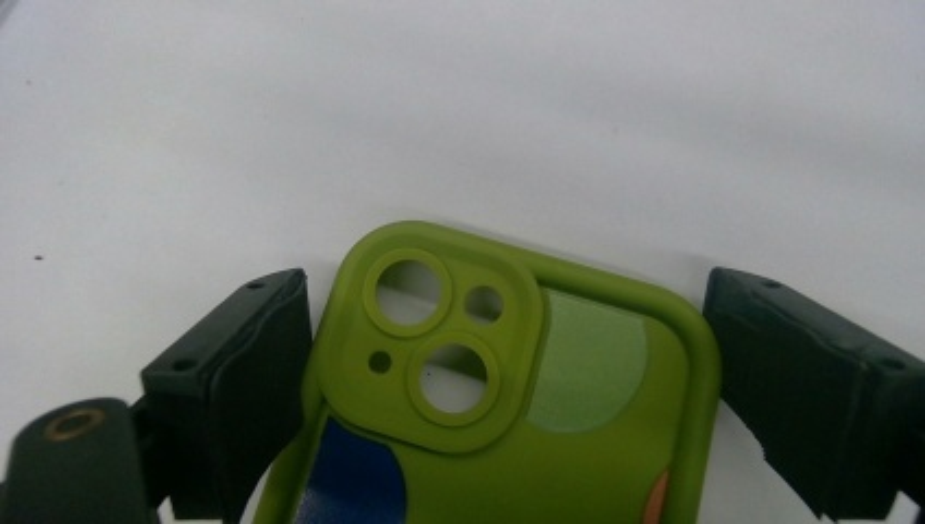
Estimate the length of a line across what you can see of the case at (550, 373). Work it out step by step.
Real size ≈ 7.0 cm
Opposite edges: (306, 373), (718, 373)
Size in the image = 718 - 306 = 412 px
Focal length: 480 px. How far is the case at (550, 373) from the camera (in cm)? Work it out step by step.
Distance = focal length · real size / size in the image = 480 · 7.0 / 412 = 8.2 cm
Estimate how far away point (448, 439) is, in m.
0.078
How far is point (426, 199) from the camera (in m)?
0.108
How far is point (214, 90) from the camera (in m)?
0.114
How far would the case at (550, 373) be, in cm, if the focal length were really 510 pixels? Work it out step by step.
Distance = focal length · real size / size in the image = 510 · 7.0 / 412 = 8.7 cm
